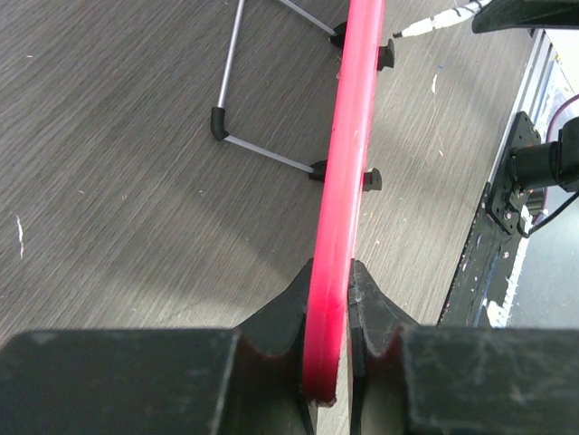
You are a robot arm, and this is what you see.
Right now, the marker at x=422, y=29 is 20.1 centimeters from the gripper tips.
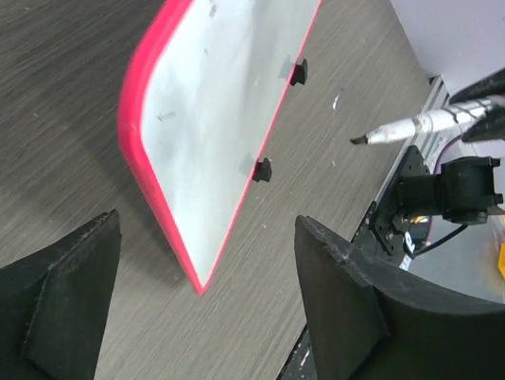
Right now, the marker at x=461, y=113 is 12.4 centimeters from the gripper tips.
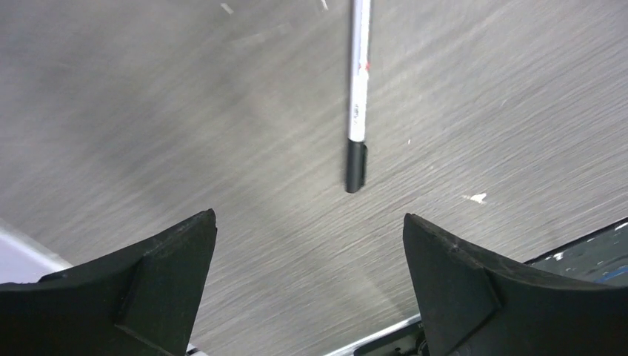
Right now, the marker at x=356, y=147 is 9.3 centimeters from the gripper tips.
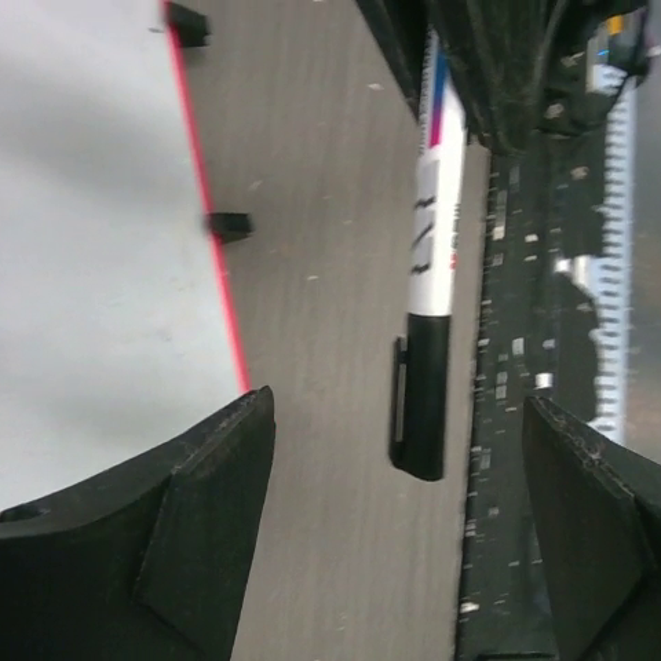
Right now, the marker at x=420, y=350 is 1.9 centimeters from the gripper tips.
